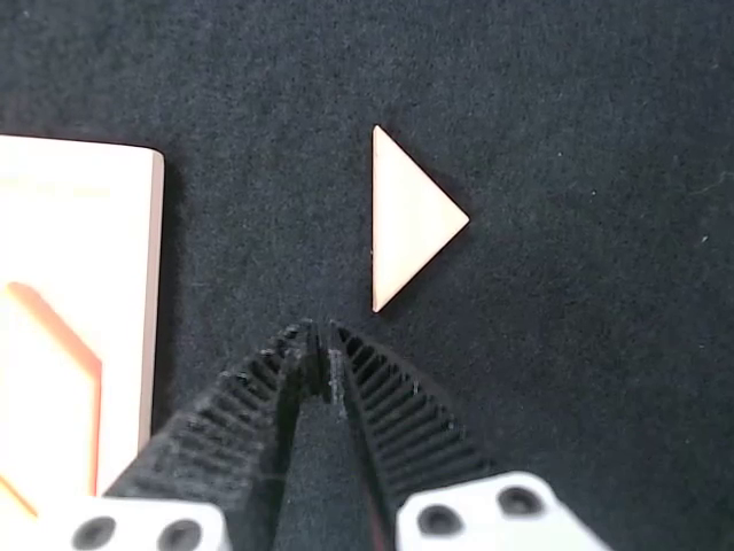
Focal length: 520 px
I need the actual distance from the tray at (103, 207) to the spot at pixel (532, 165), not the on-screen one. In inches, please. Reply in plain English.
Roughly 4.7 in.
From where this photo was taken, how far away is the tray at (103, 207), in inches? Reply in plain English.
Somewhere near 5.6 in.
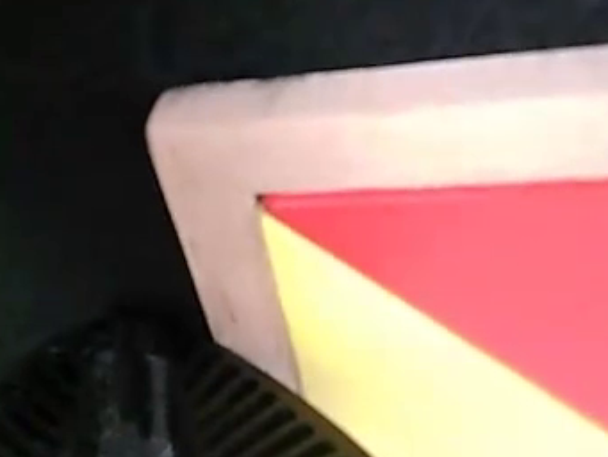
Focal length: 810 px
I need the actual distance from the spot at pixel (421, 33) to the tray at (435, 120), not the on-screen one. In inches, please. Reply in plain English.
Roughly 0.4 in.
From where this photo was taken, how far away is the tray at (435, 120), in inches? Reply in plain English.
Somewhere near 3.5 in.
